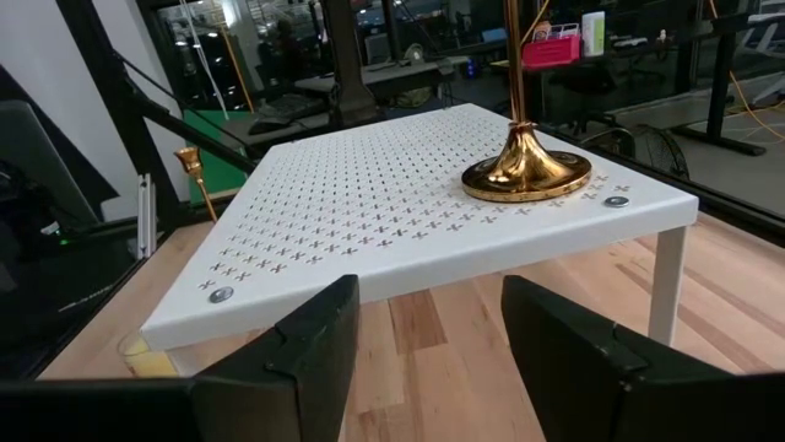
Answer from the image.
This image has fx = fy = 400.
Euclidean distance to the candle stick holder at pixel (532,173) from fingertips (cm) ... 11.0
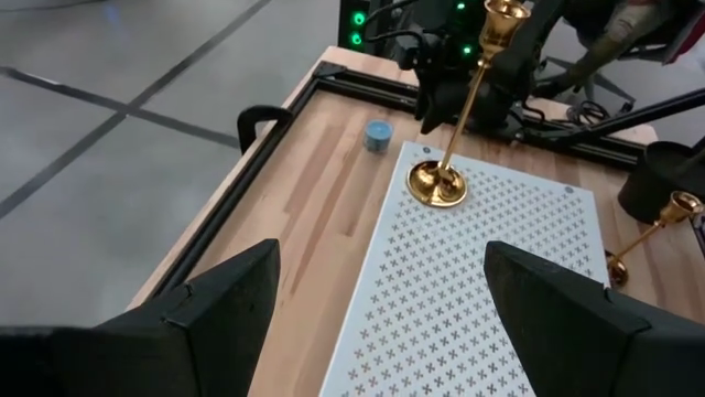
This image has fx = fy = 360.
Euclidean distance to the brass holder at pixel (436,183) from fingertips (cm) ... 29.4
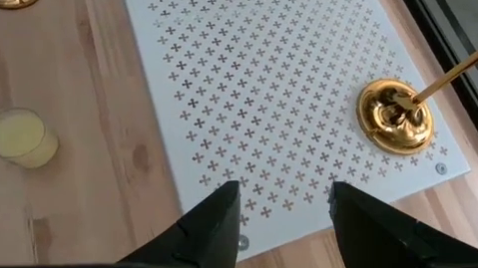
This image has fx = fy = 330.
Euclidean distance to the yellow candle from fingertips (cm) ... 30.7
